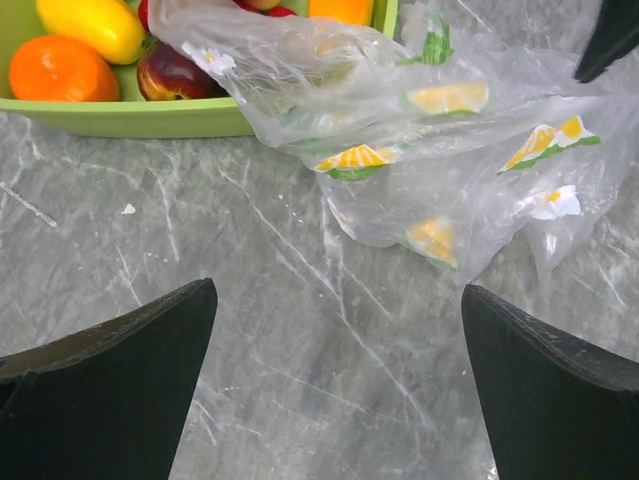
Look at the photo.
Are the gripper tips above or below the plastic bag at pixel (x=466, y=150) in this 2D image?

below

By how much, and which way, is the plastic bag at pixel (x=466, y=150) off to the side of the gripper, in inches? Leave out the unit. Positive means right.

+3.1

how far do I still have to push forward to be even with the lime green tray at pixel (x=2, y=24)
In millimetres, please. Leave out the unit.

301

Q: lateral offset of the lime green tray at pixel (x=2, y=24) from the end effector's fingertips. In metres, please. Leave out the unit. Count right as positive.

-0.306

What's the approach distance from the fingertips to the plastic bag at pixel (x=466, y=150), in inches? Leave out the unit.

5.8

